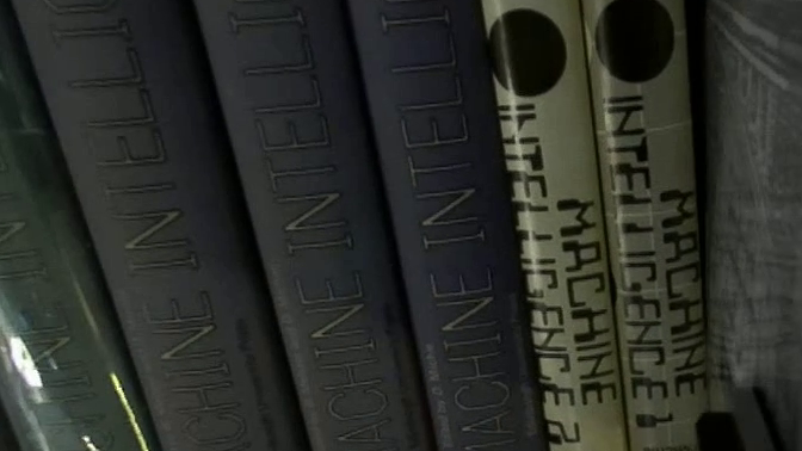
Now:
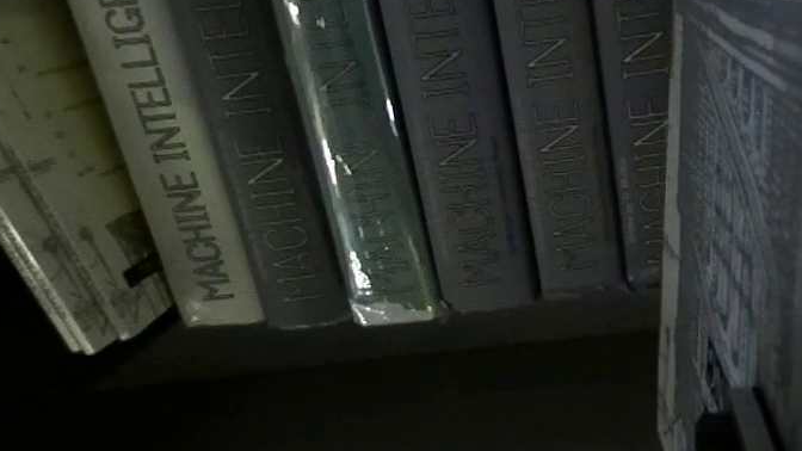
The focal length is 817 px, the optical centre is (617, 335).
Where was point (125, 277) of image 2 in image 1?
out of view
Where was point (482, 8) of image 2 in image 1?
[212, 154]
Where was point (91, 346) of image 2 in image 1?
out of view
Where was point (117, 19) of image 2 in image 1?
out of view
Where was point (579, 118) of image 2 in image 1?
[364, 296]
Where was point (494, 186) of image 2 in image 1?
[246, 384]
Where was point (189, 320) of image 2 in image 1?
out of view
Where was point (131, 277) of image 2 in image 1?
out of view
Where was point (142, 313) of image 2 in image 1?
out of view
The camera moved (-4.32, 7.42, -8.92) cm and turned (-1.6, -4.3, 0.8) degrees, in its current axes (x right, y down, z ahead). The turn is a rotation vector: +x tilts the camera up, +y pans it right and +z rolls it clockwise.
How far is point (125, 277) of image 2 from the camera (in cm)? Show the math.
Same point in image 1: out of view, so can't triangulate
Estimated depth ~ 35.7 cm
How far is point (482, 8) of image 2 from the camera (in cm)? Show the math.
Same point in image 1: (212, 154)
Lens distortion: small
Corrected for the turn = (212, 154) rotated by (1.6, 4.3, -0.8) degrees = (281, 142)
Shift in x = 281 - 482 = -201 px
Pixels from centre = 281 - 617 = -336 px
Depth = (focal length * move right - pixels from centre * move ahead) / shift = (817 * (-4.32) - (-336) * (-8.92)) / (-201) = (-3529.44 - 2997.12) / (-201) = -6526.56 / (-201) = 32.5 cm
